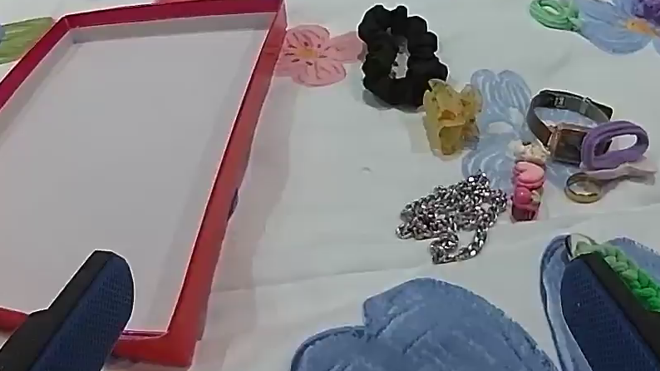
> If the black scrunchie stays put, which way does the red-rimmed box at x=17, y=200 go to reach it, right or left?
right
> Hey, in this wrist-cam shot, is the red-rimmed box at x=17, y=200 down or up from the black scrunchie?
down
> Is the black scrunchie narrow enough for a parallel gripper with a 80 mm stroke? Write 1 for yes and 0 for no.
1
